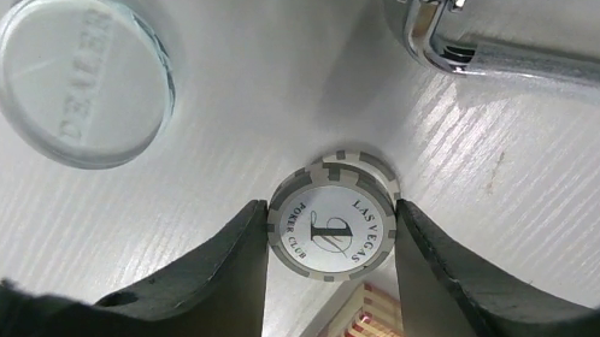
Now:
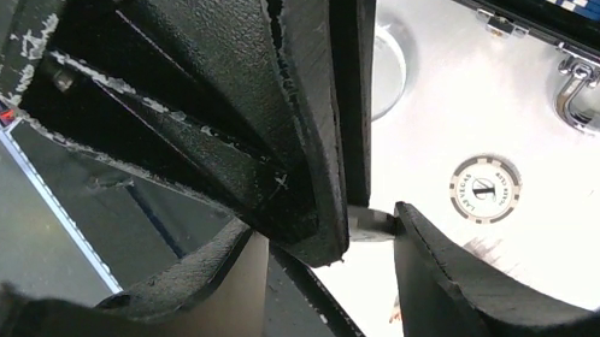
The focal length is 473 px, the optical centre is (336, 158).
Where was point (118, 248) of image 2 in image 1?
out of view
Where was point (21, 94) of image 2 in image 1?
moved
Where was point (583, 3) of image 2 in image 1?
out of view
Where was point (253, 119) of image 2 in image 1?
out of view
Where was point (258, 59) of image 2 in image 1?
out of view
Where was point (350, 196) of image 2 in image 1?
moved
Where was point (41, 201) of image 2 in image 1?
out of view
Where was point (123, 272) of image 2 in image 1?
out of view
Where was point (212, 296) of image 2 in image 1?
on the gripper
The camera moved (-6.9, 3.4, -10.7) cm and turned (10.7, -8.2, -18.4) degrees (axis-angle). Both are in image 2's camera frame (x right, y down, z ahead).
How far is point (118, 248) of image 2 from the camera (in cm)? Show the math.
In image 1: out of view, so can't triangulate
Depth ~ 35.0 cm
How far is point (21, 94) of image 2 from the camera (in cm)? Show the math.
In image 1: it moved, so can't triangulate
Depth ~ 8.7 cm
